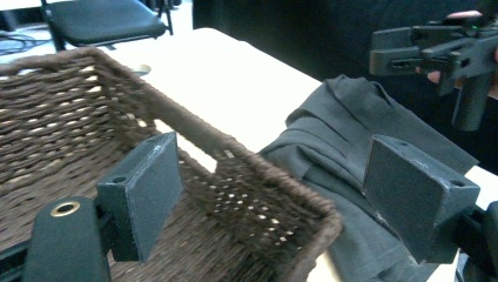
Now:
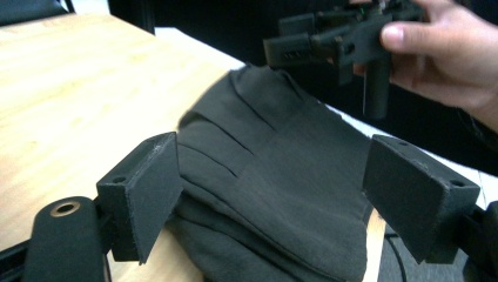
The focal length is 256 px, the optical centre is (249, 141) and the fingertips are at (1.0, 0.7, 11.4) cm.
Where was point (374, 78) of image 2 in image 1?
[472, 91]
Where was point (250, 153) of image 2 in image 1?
[349, 144]
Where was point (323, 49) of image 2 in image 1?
[435, 62]
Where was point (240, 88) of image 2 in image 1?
[338, 94]
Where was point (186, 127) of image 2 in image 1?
[298, 120]
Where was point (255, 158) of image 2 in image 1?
[353, 147]
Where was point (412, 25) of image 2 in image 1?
out of view
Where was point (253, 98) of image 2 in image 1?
[349, 102]
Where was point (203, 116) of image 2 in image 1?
[310, 113]
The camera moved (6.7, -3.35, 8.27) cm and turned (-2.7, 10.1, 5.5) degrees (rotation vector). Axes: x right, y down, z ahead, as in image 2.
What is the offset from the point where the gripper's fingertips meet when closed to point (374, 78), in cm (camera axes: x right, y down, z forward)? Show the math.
In image 1: (472, 91)
Lens distortion: small, but the parallax is too slight for a reliable depth
Depth ≈ 25.4 cm
Right of the camera = (x − centre x) × depth / focal length = (374 − 249) × 25.4 / 256 = 12.4 cm
Down from the camera = (y − centre y) × depth / focal length = (78 − 141) × 25.4 / 256 = -6.3 cm
Offset = (right, down, depth) − fingertips = (12.4, -6.3, 25.4) − (1.0, 0.7, 11.4) = (11.4, -7.0, 14.0) cm
Between the fingers? no
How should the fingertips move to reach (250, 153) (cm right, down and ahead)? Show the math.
In image 1: (349, 144)
Lens distortion: small
Without the rotation = (349, 144) rotated by (2.7, -10.1, -5.5) degrees = (299, 125)
Disparity in x = 299 − 250 = 49 px
Pixels from centre = 299 − 249 = 50 px
Depth = (focal length × move right − pixels from centre × move ahead) / disparity = (256 × 6.7 − 50 × 8.27) / 49 = (1715.2 − 413.5) / 49 = 1301.7 / 49 = 26.6 cm
Right of the camera = (x − centre x) × depth / focal length = (250 − 249) × 26.6 / 256 = 0.1 cm
Down from the camera = (y − centre y) × depth / focal length = (153 − 141) × 26.6 / 256 = 1.2 cm
Offset = (right, down, depth) − fingertips = (0.1, 1.2, 26.6) − (1.0, 0.7, 11.4) = (-0.9, 0.5, 15.2) cm
Between the fingers? no
